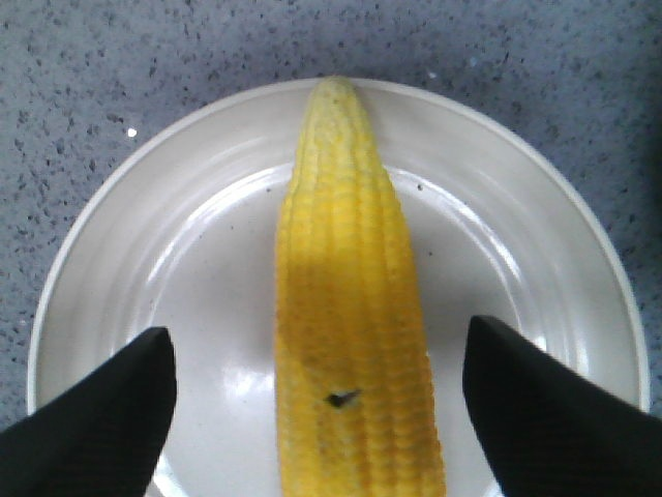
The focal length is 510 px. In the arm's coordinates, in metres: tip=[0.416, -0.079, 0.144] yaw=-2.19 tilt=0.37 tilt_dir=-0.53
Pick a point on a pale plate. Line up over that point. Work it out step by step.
Pale plate: at (169, 247)
Where the gripper would land: (321, 342)
Offset right in the picture: about -0.057 m
Offset up in the picture: about 0.021 m
Picture right, in the arm's axes = (cos(yaw), sin(yaw)) = (cos(-2.19), sin(-2.19)) = (-0.580, -0.814)
Picture up, in the arm's axes = (-sin(yaw), cos(yaw)) = (0.814, -0.580)
Move = offset right * picture right + offset up * picture up = -0.057 * (-0.580, -0.814) + 0.021 * (0.814, -0.580) = (0.050, 0.034) m
Target = tip + move = (0.416, -0.079) + (0.050, 0.034) = (0.466, -0.045) m
Distance to move = sqrt(0.050^2 + 0.034^2) = 0.060 m
Lined up before moving (within 0.02 m)? 0.060 >= 0.02, so no
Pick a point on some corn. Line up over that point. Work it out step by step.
Corn: at (357, 432)
Where the gripper would land: (321, 342)
Offset right in the picture: about 0.009 m
Offset up in the picture: about -0.021 m
Picture right, in the arm's axes = (cos(yaw), sin(yaw)) = (cos(-2.19), sin(-2.19)) = (-0.580, -0.814)
Picture up, in the arm's axes = (-sin(yaw), cos(yaw)) = (0.814, -0.580)
Move = offset right * picture right + offset up * picture up = 0.009 * (-0.580, -0.814) + (-0.021) * (0.814, -0.580) = (-0.022, 0.005) m
Target = tip + move = (0.416, -0.079) + (-0.022, 0.005) = (0.394, -0.074) m
Distance to move = sqrt((-0.022)^2 + 0.005^2) = 0.023 m
Lined up before moving (within 0.02 m)? 0.023 >= 0.02, so no
